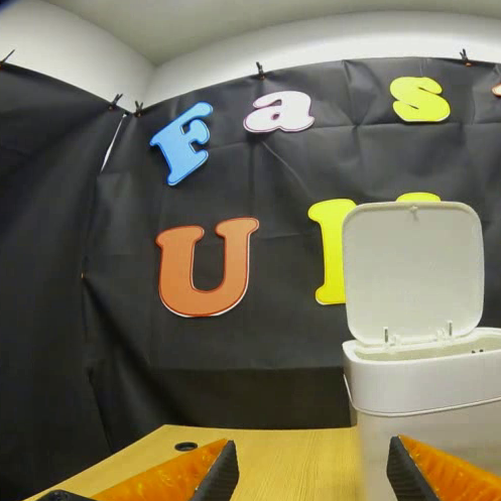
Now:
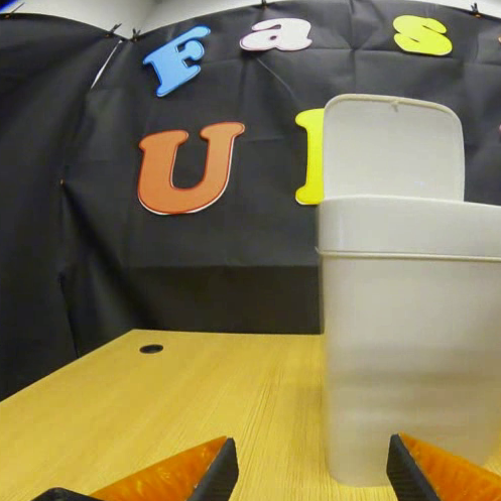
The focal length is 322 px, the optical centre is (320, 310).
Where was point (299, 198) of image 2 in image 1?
[320, 298]
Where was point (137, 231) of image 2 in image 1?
[162, 332]
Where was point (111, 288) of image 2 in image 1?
[141, 387]
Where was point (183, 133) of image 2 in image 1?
[199, 229]
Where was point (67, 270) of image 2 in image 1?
[94, 364]
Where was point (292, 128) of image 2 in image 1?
[306, 222]
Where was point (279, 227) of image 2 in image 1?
[302, 330]
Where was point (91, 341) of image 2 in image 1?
[124, 438]
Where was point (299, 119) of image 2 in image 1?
[312, 212]
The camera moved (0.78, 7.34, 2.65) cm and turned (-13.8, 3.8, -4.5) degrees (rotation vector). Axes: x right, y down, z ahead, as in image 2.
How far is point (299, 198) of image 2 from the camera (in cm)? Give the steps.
In image 1: (320, 298)
Lens distortion: too large to triangulate
Depth ≈ 72.9 cm
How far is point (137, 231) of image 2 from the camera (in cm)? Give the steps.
In image 1: (162, 332)
Lens distortion: too large to triangulate
Depth ≈ 72.8 cm
